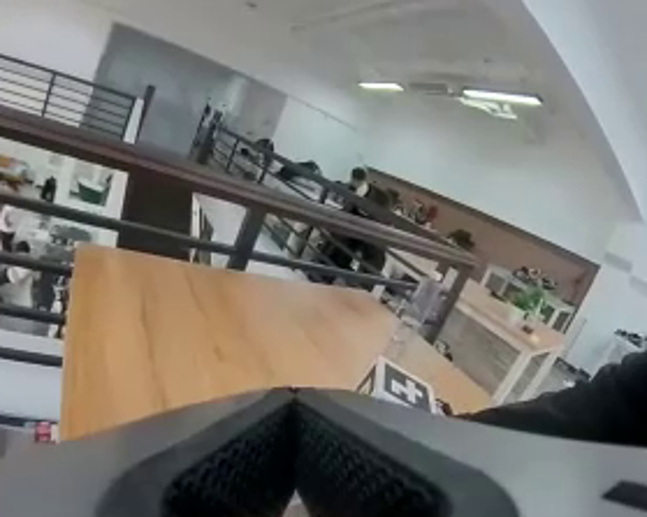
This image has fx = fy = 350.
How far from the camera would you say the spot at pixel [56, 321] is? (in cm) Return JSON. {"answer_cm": 88.6}
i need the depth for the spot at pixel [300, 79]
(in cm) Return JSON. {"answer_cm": 599.8}
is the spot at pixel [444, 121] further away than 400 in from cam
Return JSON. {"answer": false}
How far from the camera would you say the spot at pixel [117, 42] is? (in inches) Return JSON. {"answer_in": 175.7}
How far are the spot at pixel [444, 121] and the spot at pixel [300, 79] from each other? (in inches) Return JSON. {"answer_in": 107.4}
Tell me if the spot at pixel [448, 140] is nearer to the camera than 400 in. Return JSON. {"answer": true}
